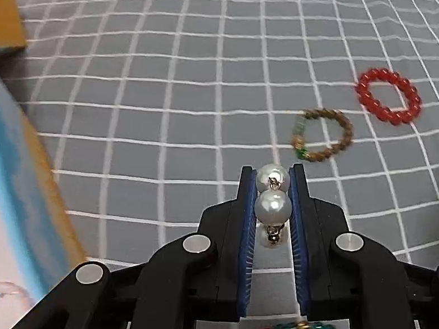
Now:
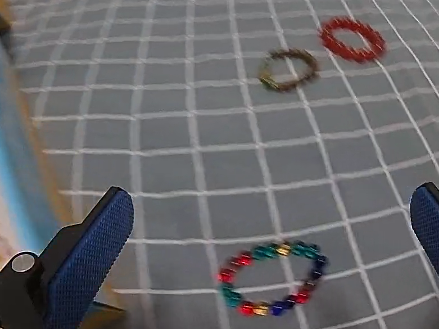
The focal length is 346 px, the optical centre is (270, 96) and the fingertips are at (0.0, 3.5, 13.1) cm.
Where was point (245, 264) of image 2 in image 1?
out of view
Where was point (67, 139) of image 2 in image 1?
[89, 200]
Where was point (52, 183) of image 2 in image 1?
[78, 254]
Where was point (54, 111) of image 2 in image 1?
[75, 164]
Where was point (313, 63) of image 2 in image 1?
[348, 126]
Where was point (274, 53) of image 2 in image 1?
[309, 113]
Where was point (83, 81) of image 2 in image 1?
[105, 130]
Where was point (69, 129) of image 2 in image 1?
[91, 188]
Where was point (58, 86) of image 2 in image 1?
[78, 134]
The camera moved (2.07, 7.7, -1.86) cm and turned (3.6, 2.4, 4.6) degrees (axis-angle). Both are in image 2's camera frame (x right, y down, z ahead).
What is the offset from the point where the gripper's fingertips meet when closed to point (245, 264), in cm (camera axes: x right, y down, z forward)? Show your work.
Same point in image 1: out of view, so can't triangulate
Estimated depth: about 21.5 cm
Right of the camera: about -1.7 cm
Down from the camera: about 11.4 cm
From the fingertips = (right, down, depth) - fingertips = (-1.7, 11.4, 21.5) - (0.0, 3.5, 13.1) = (-1.7, 7.9, 8.4) cm
Between the fingers? no
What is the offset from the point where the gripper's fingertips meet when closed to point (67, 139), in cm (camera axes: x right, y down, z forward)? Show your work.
Same point in image 1: (89, 200)
Lens distortion: too large to triangulate
Estimated depth: about 25.5 cm
Right of the camera: about -17.3 cm
Down from the camera: about 3.6 cm
From the fingertips = (right, down, depth) - fingertips = (-17.3, 3.6, 25.5) - (0.0, 3.5, 13.1) = (-17.3, 0.1, 12.4) cm
Between the fingers? no
